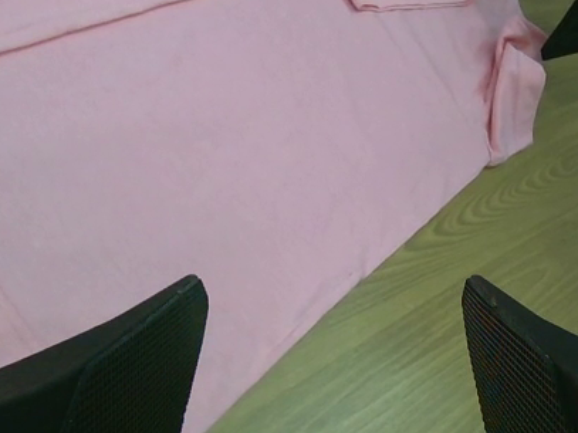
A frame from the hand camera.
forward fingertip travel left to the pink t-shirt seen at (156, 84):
22.8 centimeters
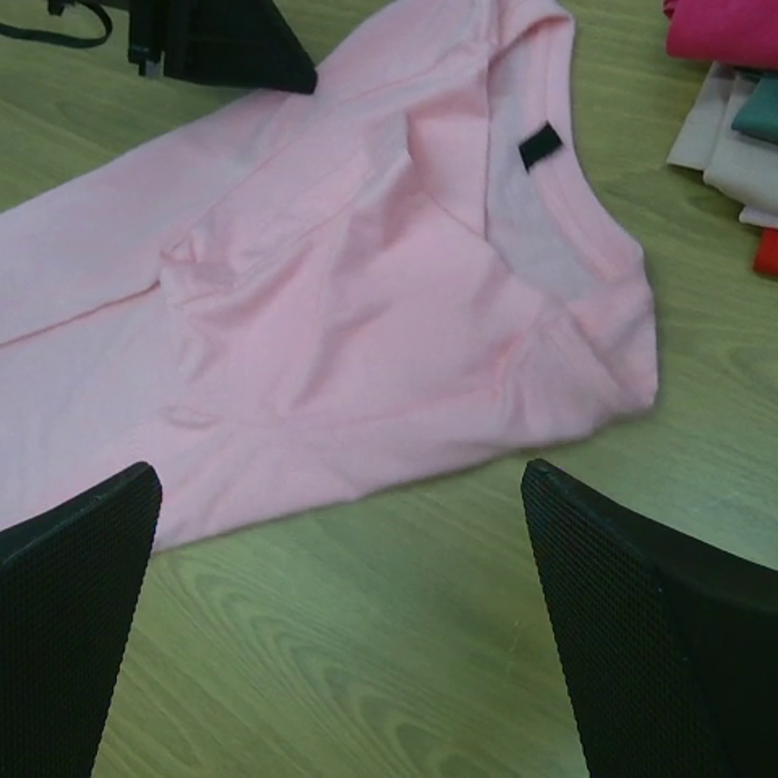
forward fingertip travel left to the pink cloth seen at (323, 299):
17.7 centimeters
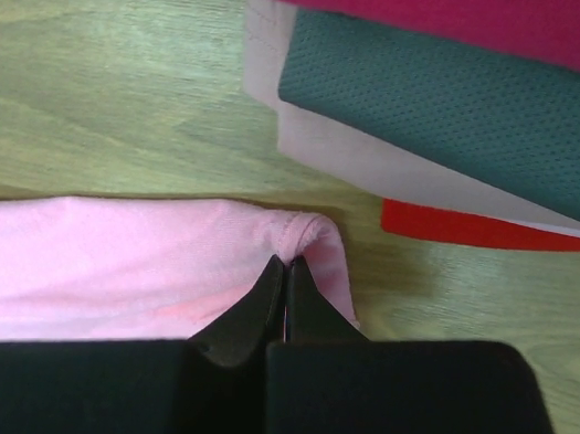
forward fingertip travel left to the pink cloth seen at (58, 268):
1.5 centimeters
